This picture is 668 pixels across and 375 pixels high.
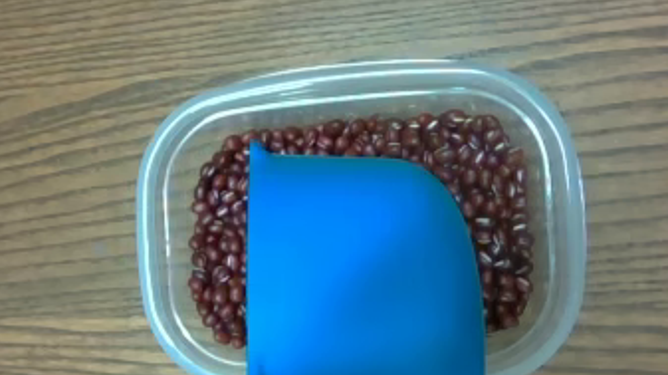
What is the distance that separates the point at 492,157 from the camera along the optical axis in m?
0.25

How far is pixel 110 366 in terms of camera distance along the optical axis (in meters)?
0.31

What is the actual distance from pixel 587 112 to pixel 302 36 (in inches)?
5.22

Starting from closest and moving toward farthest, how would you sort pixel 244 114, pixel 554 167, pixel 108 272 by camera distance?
pixel 554 167 → pixel 244 114 → pixel 108 272

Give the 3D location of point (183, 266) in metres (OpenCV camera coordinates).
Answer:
(-0.061, 0.032, 0.253)

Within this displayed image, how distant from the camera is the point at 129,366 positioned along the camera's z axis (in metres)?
0.31

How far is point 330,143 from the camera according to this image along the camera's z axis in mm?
264

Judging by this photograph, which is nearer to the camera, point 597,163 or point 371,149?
point 371,149

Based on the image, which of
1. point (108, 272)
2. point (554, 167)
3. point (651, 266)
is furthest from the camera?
point (108, 272)

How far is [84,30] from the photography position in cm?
32.8

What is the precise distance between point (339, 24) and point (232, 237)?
0.382 ft

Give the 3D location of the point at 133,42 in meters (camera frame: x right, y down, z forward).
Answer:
(-0.102, -0.073, 0.324)

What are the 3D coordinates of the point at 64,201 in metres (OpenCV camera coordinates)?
(-0.140, 0.007, 0.323)

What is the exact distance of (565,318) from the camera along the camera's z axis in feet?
0.72

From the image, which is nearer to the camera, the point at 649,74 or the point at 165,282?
the point at 165,282

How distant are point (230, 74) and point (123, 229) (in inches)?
3.70

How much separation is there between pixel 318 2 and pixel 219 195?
4.27 inches

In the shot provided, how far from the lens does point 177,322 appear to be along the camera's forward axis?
9.51 inches

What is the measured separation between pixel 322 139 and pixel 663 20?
156 mm

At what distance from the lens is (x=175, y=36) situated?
1.053 feet

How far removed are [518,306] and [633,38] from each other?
0.438ft

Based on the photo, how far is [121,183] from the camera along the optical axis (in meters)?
0.32

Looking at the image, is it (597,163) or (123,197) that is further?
(123,197)
